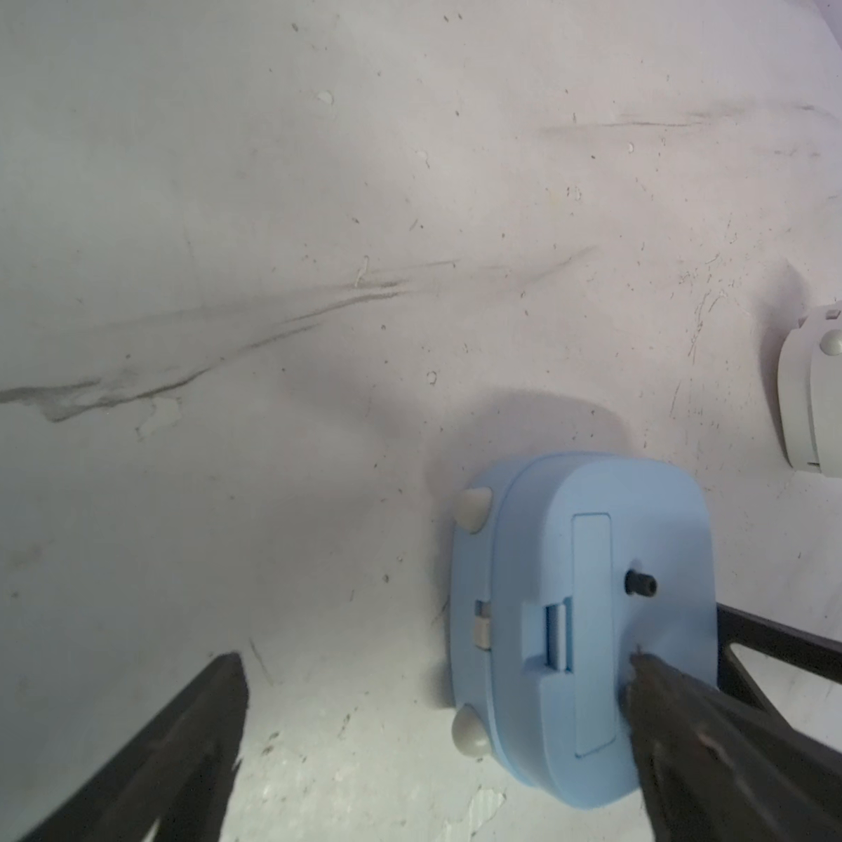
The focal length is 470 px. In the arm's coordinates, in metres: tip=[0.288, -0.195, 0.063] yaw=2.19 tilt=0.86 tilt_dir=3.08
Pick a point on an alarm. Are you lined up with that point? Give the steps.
Alarm: pixel (538, 619)
Where the gripper would land, going straight down: (348, 633)
Gap right in the image: about 0.036 m
Gap up in the image: about 0.005 m
Image right, in the arm's axes = (cos(yaw), sin(yaw)) = (cos(2.19), sin(2.19)) = (-0.580, 0.814)
Image up, in the arm's axes = (-sin(yaw), cos(yaw)) = (-0.814, -0.580)
Move = gap right * image right + gap up * image up = 0.036 * (-0.580, 0.814) + 0.005 * (-0.814, -0.580) = (-0.025, 0.026) m
Goal = tip + move = (0.288, -0.195) + (-0.025, 0.026) = (0.263, -0.169) m
Distance to move = sqrt((-0.025)^2 + 0.026^2) = 0.036 m
Lined up (within 0.02 m)? 0.036 >= 0.02, so no
